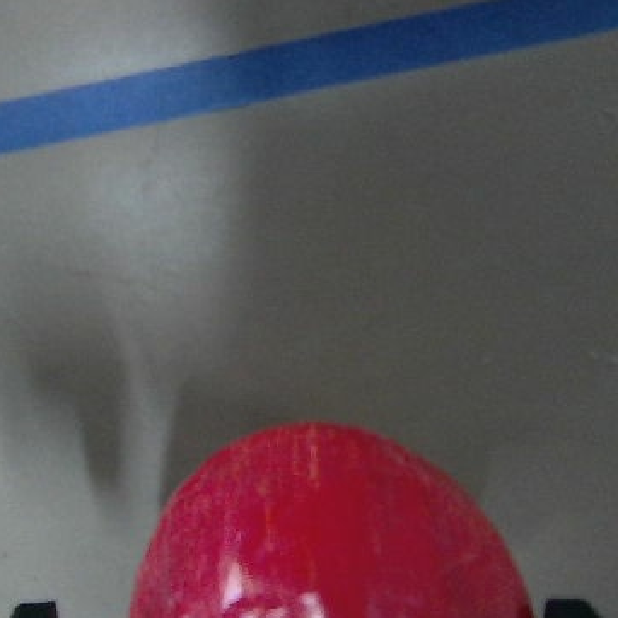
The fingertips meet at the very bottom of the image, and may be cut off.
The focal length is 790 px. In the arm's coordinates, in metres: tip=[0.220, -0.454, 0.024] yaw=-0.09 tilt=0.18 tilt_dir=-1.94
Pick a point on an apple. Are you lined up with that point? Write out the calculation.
Apple: pixel (332, 579)
Going straight down, the gripper lands at: (302, 542)
Gap right in the image ≈ 0.004 m
Gap up in the image ≈ 0.023 m (as if seen from straight overhead; perspective puts the point's pixel below the landing spot)
Image right, in the arm's axes = (cos(yaw), sin(yaw)) = (cos(-0.09), sin(-0.09)) = (0.996, -0.090)
Image up, in the arm's axes = (-sin(yaw), cos(yaw)) = (0.090, 0.996)
Move = gap right * image right + gap up * image up = 0.004 * (0.996, -0.090) + 0.023 * (0.090, 0.996) = (0.006, 0.023) m
Goal = tip + move = (0.220, -0.454) + (0.006, 0.023) = (0.226, -0.431) m
Distance to move = sqrt(0.006^2 + 0.023^2) = 0.024 m
Lined up (within 0.02 m)? 0.024 >= 0.02, so no
